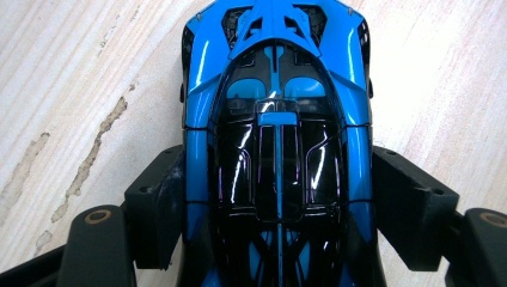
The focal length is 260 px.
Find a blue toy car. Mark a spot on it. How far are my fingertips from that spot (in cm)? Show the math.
Where the fingertips would meet: pixel (275, 160), depth: about 11.4 cm
Blue toy car: pixel (276, 92), depth: about 8.0 cm
Ahead = object depth - fingertip depth = 8.0 - 11.4 = -3.4 cm
Right of the fingertips: about -0.2 cm
Down from the fingertips: about -2.3 cm
Distance = sqrt(ahead^2 + right^2 + down^2) = sqrt((-3.4)^2 + (-0.2)^2 + (-2.3)^2) = 4.1 cm
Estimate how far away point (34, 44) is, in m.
0.120
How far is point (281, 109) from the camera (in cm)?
7.9
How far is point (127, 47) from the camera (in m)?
0.119
